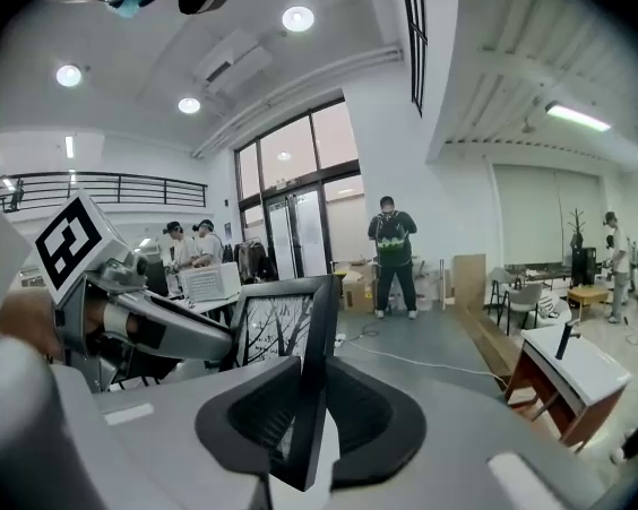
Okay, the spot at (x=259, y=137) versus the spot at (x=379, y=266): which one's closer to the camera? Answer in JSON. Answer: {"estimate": "spot at (x=379, y=266)"}
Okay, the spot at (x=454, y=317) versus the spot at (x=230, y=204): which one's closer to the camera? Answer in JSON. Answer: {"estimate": "spot at (x=454, y=317)"}
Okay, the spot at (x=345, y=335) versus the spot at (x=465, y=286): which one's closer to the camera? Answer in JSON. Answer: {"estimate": "spot at (x=345, y=335)"}
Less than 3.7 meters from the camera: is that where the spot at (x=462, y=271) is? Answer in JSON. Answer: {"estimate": true}
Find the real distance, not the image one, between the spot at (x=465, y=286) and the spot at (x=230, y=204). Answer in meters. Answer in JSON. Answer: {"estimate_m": 5.70}
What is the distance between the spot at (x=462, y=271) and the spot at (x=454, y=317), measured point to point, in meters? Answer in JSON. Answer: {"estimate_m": 1.00}
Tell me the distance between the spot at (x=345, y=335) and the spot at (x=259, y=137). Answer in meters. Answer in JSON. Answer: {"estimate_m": 5.27}
